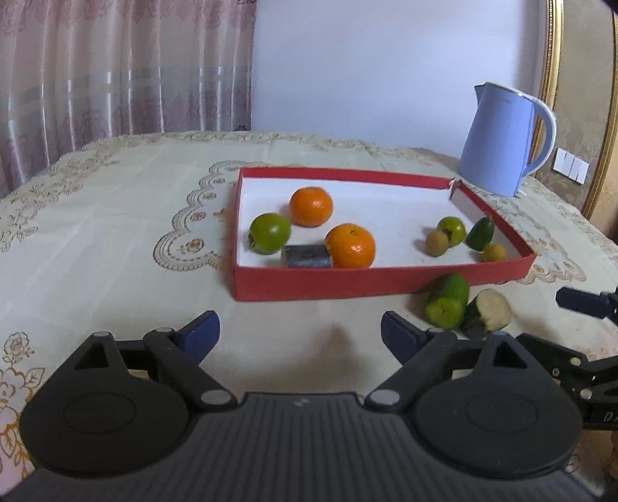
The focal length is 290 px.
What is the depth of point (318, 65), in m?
1.04
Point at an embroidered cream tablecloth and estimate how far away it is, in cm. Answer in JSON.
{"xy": [116, 217], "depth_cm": 28.0}
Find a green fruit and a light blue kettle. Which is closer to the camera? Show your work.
Green fruit: at (269, 233), depth ≈ 23.9 cm
Light blue kettle: at (503, 140), depth ≈ 44.3 cm
Depths: 23.9 < 44.3
Closer to the camera: green fruit
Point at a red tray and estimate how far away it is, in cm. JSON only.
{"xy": [379, 282], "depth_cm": 20.5}
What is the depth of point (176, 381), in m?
0.07
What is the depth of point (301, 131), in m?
1.22
